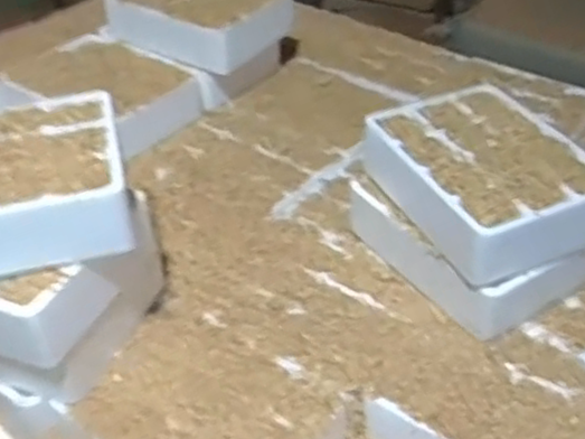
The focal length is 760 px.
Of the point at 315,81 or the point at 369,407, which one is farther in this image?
the point at 315,81

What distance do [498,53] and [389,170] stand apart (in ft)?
4.16

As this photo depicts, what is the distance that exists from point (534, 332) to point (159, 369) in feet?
1.31

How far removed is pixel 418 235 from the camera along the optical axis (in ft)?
2.69

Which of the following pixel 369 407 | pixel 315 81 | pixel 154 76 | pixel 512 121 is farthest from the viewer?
pixel 315 81

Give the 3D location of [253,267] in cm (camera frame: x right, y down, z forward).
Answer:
(-4.6, 5.6, 89.7)

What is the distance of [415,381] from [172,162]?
48.6 centimetres

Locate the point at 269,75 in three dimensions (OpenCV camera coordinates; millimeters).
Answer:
(-39, -237, 1247)

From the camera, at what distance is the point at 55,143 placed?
703mm

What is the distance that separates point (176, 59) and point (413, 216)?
509 millimetres

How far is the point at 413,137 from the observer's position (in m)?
0.84

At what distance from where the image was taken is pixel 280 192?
1.01 meters

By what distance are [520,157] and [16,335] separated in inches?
20.70

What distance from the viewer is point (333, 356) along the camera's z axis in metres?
0.78

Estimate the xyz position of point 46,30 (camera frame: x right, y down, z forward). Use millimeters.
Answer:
(-446, -342, 1387)

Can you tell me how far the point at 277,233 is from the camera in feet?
3.10

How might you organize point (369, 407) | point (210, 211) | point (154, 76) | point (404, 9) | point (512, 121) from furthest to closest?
point (404, 9) → point (154, 76) → point (210, 211) → point (512, 121) → point (369, 407)

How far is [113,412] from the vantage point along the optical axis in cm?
72.4

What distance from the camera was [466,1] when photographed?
2496 millimetres

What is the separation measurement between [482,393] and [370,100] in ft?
1.88

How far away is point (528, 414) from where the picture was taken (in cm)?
72.1

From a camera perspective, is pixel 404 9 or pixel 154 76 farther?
pixel 404 9

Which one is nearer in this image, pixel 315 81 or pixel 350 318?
pixel 350 318
